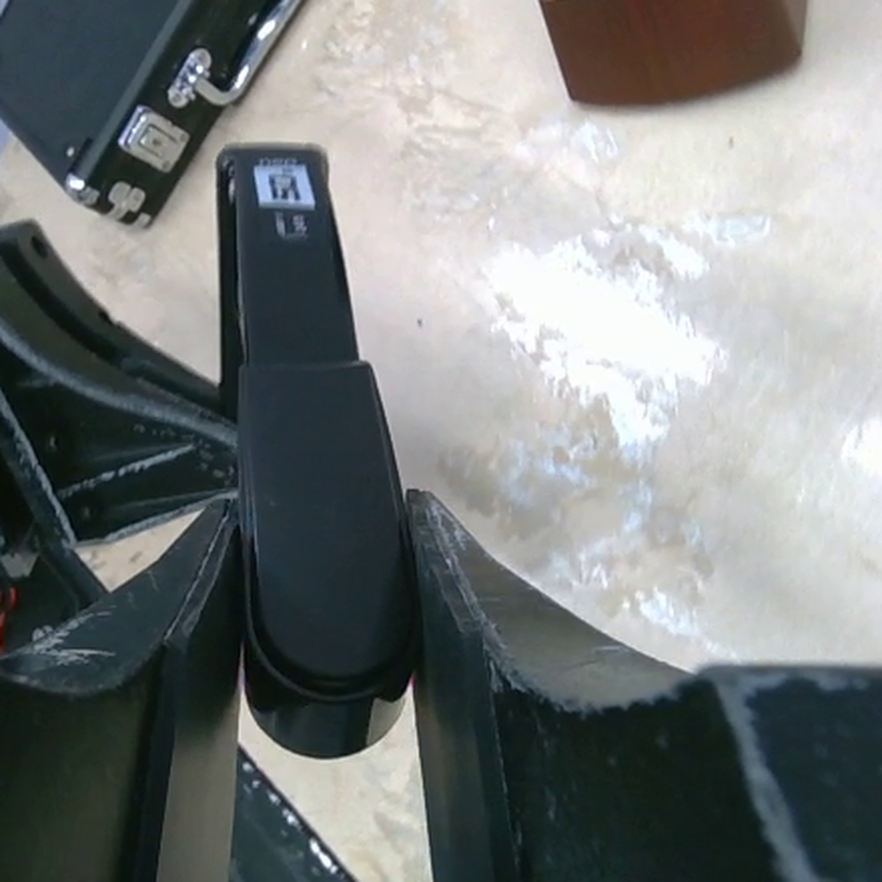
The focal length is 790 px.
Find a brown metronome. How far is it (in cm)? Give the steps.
Pixel: (666, 11)
Edge pixels: (544, 12), (804, 12)
Size in the image = 804 - 544 = 260 px
Real size: about 9.7 cm
Distance = focal length * real size / size in the image = 790 * 9.7 / 260 = 29.5 cm
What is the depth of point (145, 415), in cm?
25.0
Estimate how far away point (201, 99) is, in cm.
47.9
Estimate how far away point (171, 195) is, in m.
0.52
